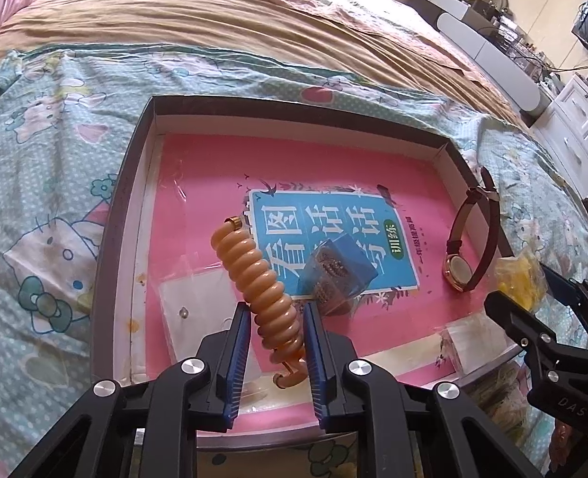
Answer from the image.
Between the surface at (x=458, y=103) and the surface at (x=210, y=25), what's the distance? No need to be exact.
Roughly 18 inches.
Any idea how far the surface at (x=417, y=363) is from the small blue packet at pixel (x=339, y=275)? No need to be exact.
Roughly 4 inches.
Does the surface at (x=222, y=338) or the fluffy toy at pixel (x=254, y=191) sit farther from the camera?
No fluffy toy visible.
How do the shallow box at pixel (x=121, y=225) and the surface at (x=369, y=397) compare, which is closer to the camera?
The surface at (x=369, y=397).
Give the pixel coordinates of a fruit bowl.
Not visible.
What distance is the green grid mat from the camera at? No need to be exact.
Not visible.
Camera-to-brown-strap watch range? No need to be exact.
Roughly 10 inches.
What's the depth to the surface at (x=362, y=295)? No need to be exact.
Roughly 7 inches.
